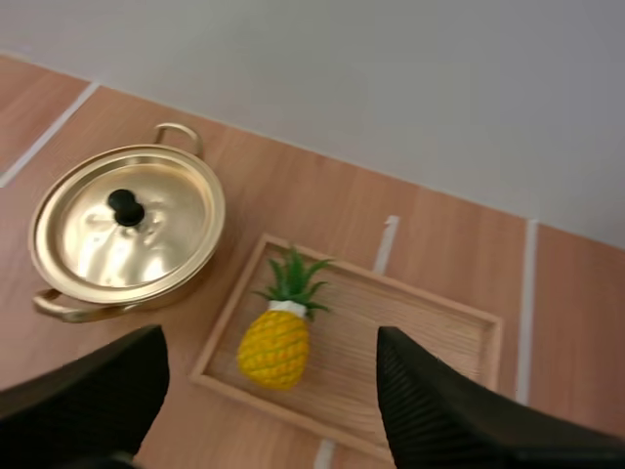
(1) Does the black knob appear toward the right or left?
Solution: left
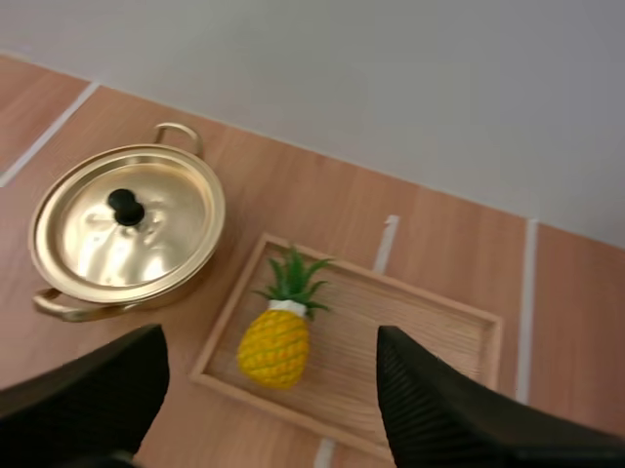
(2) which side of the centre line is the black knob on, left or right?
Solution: left
